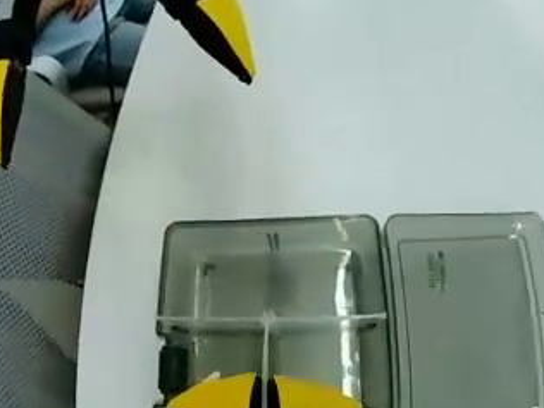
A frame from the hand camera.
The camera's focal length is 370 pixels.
The photo places point (140,28) at a depth of 76 centimeters.
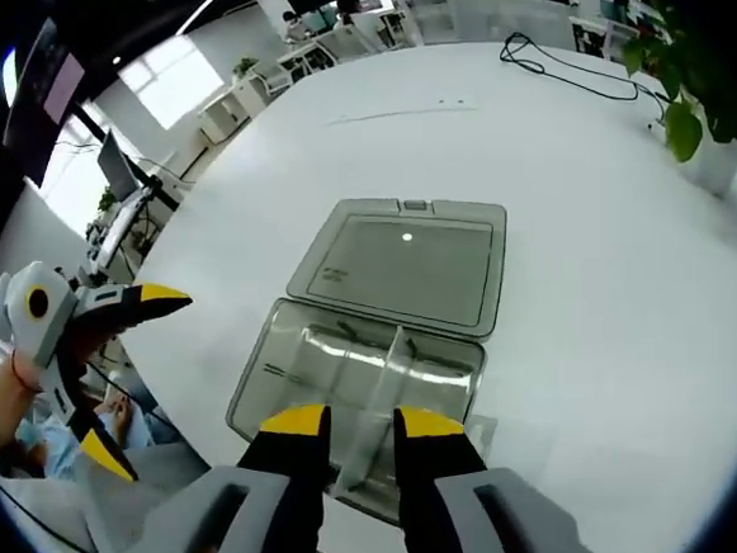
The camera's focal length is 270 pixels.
The photo places point (306,161) at a depth of 41 centimeters.
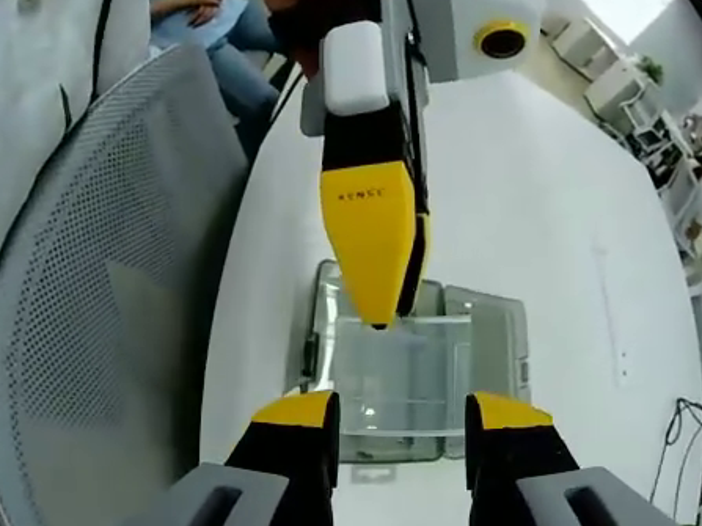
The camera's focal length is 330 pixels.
The photo places point (365,190) at a depth of 9 centimeters.
